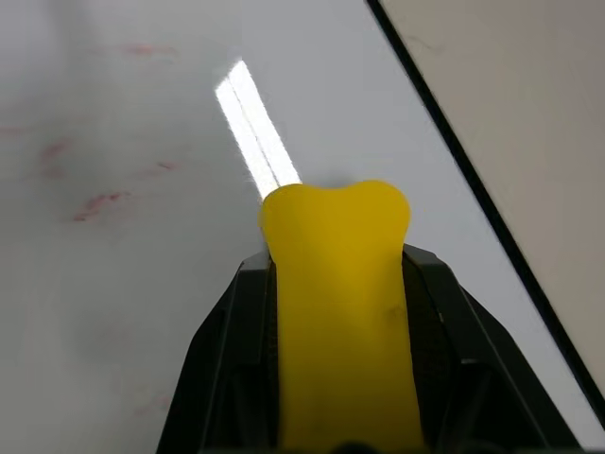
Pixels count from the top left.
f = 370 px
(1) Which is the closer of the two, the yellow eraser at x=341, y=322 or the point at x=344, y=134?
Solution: The yellow eraser at x=341, y=322
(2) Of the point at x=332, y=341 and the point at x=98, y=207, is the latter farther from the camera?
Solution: Yes
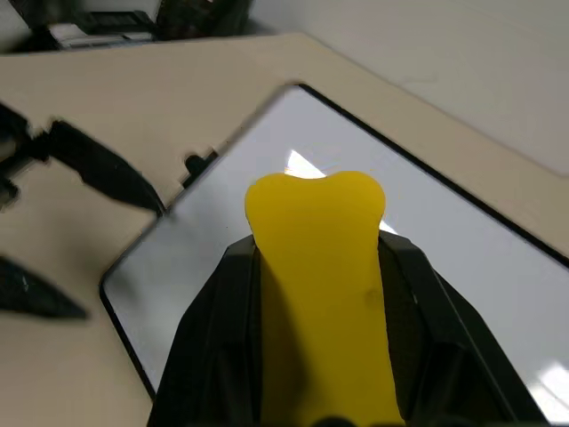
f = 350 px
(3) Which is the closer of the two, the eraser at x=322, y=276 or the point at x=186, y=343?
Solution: The point at x=186, y=343
